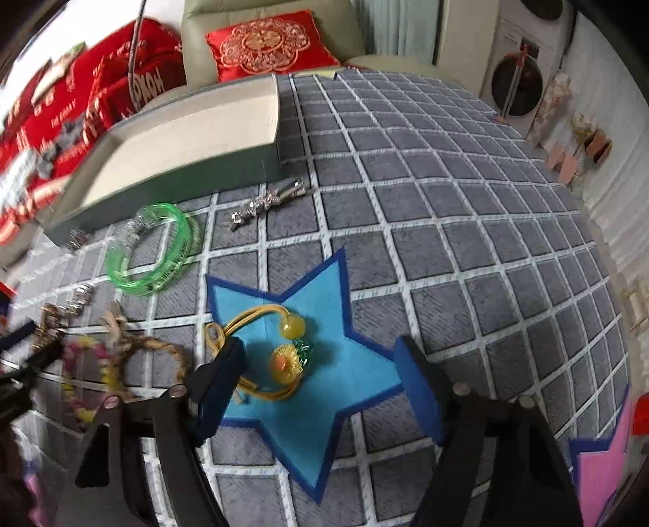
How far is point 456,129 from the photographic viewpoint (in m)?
0.227

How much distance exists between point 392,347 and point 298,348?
48 mm

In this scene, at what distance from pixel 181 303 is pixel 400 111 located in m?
0.305

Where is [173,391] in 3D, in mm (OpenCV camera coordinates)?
(-50, 39, 69)

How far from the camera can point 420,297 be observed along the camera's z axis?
13.4 cm

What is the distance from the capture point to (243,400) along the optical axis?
0.112 m

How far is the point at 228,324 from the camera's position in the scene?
0.429ft

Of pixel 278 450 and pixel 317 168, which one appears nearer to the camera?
pixel 278 450

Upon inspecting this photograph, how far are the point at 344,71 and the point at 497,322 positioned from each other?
1.456ft

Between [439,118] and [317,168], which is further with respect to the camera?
[439,118]

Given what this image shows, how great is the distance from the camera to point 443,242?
0.496 feet

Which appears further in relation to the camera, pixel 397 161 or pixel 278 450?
pixel 397 161

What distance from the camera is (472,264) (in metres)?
0.143

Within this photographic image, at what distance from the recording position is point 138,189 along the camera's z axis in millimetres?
154

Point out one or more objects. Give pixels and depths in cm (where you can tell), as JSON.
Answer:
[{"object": "pink star mat", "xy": [604, 478]}, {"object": "blue star mat", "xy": [303, 390], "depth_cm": 11.4}, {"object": "checked grey tablecloth", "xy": [446, 210], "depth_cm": 16.4}, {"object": "yellow cord hair tie", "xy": [280, 356]}, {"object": "silver hair clip", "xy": [268, 203], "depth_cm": 16.3}]

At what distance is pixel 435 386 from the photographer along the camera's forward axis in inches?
2.82

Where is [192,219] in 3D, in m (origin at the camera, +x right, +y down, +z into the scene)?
(-0.096, -0.044, 0.170)

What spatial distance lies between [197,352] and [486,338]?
167mm
